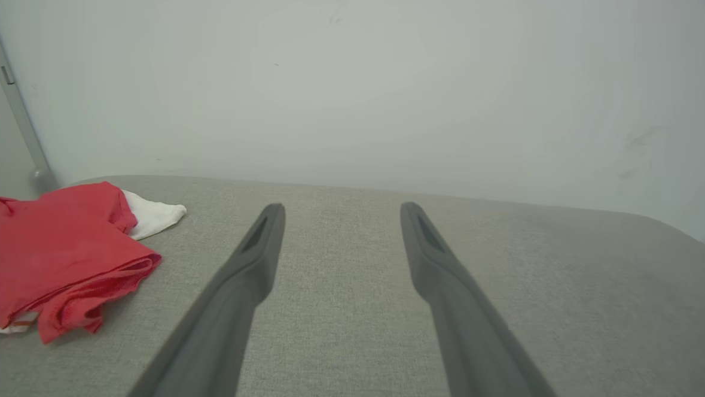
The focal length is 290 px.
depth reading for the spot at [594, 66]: 22.3 in
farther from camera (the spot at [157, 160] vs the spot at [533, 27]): the spot at [157, 160]
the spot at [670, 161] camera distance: 26.7 in
